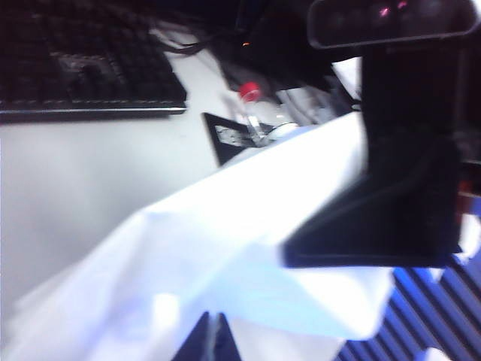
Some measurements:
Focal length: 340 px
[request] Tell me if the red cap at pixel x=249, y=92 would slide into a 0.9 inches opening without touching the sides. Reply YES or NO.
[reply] NO.
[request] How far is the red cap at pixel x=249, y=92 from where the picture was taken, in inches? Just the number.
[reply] 20.1
